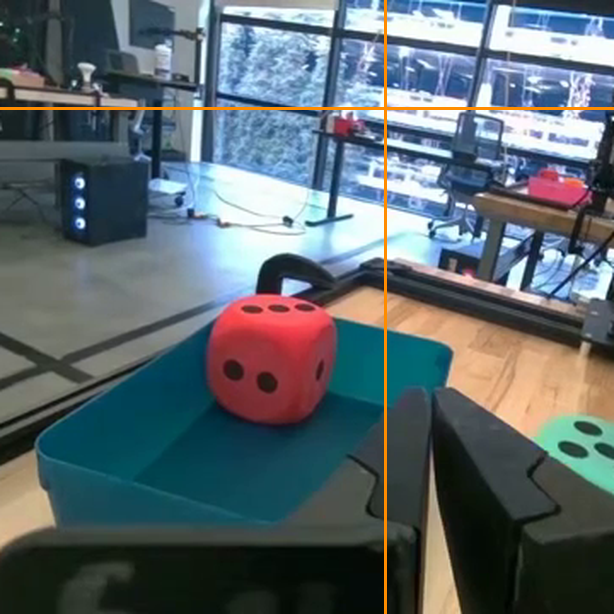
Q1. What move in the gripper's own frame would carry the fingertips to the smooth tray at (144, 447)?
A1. 165 mm left / 148 mm down / 206 mm forward.

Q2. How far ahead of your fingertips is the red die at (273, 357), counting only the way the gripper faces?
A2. 265 mm.

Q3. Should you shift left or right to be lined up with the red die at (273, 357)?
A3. Left.

